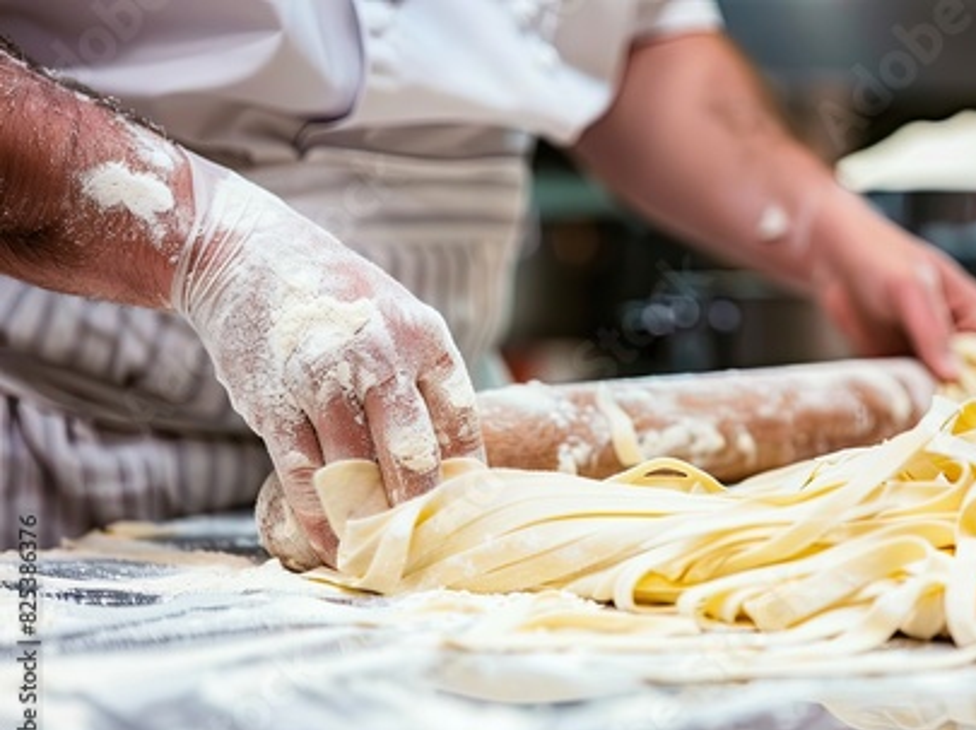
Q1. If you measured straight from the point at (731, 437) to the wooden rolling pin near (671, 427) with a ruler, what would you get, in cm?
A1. 4 cm.

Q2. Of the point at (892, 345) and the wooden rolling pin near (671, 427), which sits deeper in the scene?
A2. The point at (892, 345).

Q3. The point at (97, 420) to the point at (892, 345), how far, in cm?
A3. 56 cm.

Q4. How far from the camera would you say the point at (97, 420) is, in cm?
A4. 125 cm.

